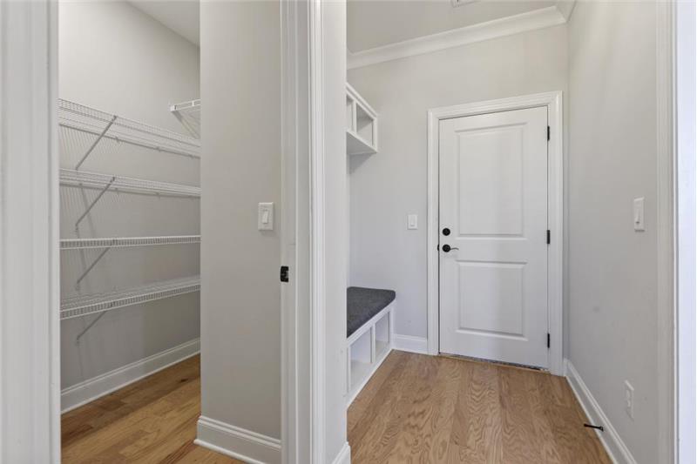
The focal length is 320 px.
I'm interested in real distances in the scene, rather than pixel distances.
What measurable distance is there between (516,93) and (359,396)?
7.75 feet

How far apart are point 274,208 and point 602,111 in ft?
5.49

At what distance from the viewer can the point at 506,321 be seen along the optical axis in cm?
235

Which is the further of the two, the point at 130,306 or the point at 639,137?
the point at 130,306

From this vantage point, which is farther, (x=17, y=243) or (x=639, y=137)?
(x=639, y=137)

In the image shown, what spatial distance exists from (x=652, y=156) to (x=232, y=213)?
1.62 meters

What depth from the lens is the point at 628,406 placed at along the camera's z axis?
128cm

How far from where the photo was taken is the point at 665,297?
102 centimetres

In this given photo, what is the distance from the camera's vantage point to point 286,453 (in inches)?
44.6

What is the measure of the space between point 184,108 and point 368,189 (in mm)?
1496

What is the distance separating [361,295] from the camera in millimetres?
2496

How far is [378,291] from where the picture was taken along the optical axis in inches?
104

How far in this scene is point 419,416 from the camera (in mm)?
1738

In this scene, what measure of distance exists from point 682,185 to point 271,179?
140 centimetres

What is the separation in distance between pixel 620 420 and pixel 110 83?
3293mm

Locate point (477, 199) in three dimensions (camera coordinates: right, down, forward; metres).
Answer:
(0.98, -0.25, 2.42)

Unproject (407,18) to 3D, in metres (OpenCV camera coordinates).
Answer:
(0.43, -1.54, 2.29)

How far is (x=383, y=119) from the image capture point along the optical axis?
2.69 m

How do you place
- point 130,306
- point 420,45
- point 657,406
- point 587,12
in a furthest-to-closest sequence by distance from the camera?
point 420,45
point 130,306
point 587,12
point 657,406

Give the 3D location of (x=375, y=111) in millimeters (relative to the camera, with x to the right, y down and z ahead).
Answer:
(236, -1033, 2725)

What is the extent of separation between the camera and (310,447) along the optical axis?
110 centimetres

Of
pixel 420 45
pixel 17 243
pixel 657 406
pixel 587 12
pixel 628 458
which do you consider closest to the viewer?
pixel 17 243
